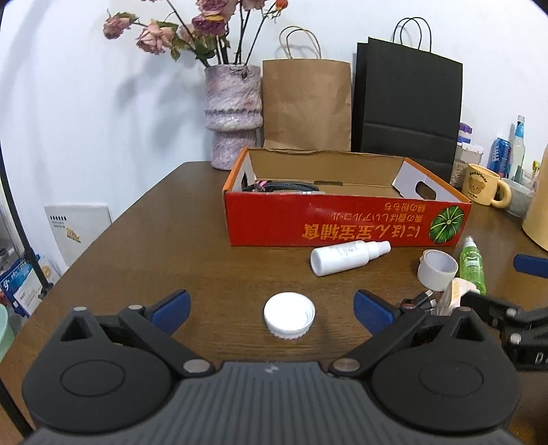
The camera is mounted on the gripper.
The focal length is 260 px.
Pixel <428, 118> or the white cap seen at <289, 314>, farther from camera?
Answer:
Pixel <428, 118>
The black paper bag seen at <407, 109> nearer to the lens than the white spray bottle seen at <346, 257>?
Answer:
No
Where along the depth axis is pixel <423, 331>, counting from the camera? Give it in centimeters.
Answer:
8.0 centimeters
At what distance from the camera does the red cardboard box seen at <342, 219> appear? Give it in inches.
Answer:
11.1 inches
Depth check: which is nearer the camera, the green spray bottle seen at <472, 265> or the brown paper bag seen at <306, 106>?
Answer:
The green spray bottle
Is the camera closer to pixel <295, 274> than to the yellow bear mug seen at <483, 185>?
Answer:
Yes
